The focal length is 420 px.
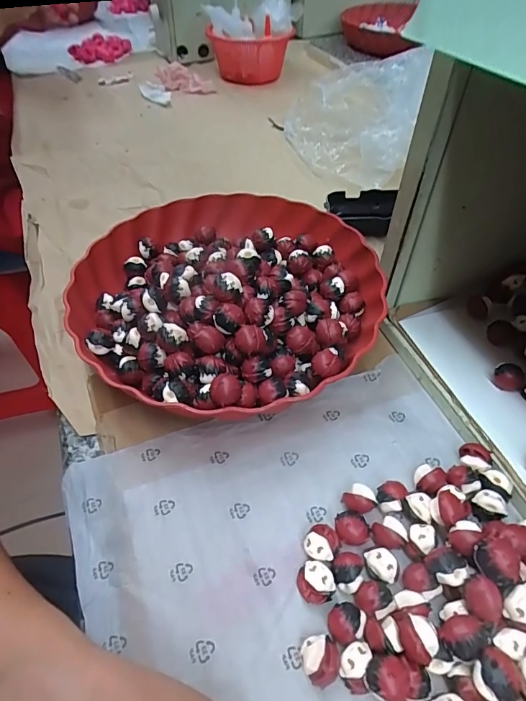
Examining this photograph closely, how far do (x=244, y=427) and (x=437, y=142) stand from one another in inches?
8.47

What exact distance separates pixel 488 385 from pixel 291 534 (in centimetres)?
17.7

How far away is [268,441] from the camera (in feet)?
0.960

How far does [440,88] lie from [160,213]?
25.0 centimetres

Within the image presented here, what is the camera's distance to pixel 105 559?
0.812ft

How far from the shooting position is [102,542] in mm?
254

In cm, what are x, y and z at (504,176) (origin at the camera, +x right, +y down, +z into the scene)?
(17.3, -12.4, 30.4)

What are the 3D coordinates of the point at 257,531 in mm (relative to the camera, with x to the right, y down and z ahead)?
(-3, 109, 254)

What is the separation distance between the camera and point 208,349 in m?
0.276

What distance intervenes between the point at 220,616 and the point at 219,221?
0.325 metres

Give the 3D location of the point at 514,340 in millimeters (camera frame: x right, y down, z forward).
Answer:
(191, -8, 322)

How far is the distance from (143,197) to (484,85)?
354 millimetres

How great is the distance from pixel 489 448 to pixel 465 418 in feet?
0.084

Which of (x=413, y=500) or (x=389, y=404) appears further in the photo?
(x=389, y=404)

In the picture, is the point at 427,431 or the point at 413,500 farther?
the point at 427,431

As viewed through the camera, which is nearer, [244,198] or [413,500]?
[413,500]

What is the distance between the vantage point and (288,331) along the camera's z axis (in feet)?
0.965

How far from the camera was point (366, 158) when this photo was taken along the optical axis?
1.629 feet

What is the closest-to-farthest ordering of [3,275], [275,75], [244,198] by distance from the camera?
[244,198] → [275,75] → [3,275]

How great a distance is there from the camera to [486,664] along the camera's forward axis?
0.186 meters

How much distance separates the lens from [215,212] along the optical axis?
406 mm

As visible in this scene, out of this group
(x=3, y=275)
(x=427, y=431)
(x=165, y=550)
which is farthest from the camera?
(x=3, y=275)

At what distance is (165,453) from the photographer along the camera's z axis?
0.288 m
